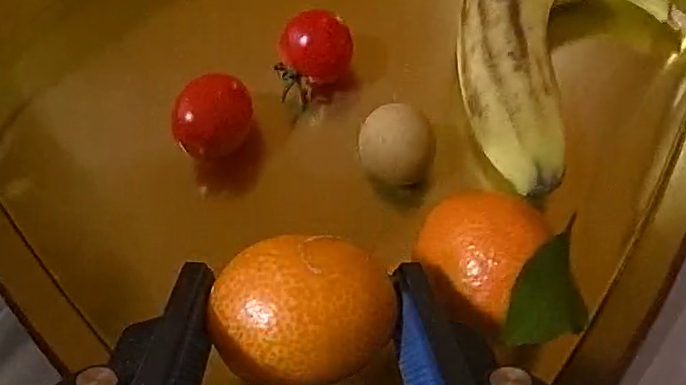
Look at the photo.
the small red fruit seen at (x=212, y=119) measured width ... 0.027 m
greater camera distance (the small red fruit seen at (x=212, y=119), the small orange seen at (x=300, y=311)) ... the small red fruit
